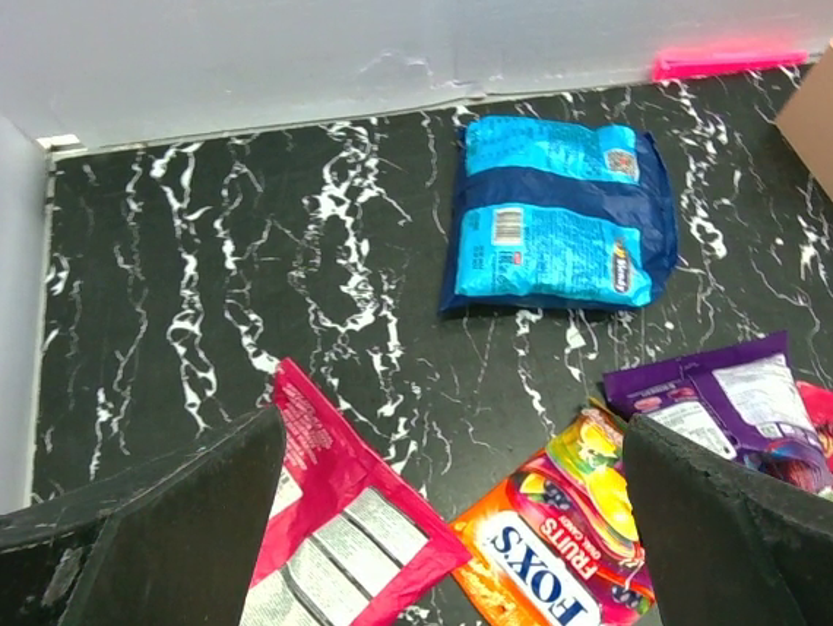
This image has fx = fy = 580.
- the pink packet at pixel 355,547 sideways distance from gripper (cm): left: 6.5
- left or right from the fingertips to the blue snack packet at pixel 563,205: right
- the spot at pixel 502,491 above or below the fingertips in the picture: below
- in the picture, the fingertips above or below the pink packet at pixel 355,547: above
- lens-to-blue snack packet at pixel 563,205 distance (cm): 45.3
